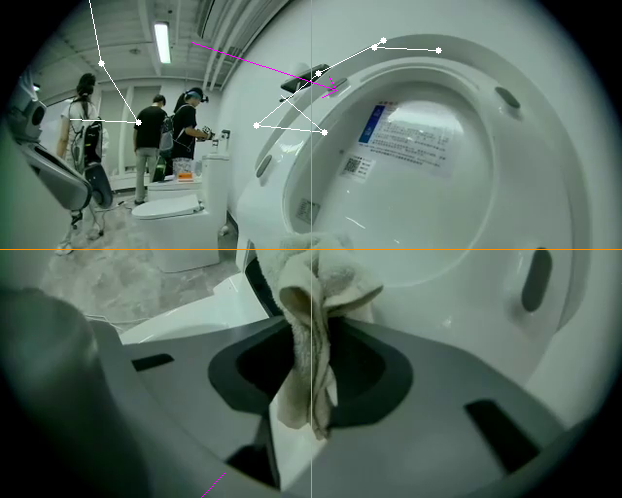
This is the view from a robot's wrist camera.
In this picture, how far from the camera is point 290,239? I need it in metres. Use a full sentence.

The camera is separated from point 290,239 by 0.103 metres.

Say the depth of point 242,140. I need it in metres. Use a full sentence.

The estimated depth of point 242,140 from the camera is 1.113 metres.

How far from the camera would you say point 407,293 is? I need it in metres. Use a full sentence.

Along the camera's viewing axis, point 407,293 is 0.157 metres out.

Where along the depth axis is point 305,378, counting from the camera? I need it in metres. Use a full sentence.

The distance between the camera and point 305,378 comes out to 0.087 metres.

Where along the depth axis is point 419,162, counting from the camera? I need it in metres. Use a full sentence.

Seen from the camera, point 419,162 lies at a depth of 0.146 metres.

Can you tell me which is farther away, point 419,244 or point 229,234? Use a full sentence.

Of point 419,244 and point 229,234, the more remote from the camera is point 229,234.

